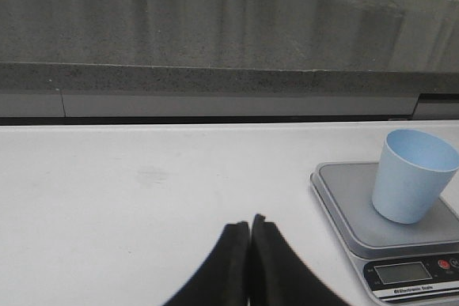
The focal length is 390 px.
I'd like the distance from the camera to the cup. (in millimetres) 431 mm
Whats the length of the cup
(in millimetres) 102 mm
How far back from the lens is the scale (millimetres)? 405 mm
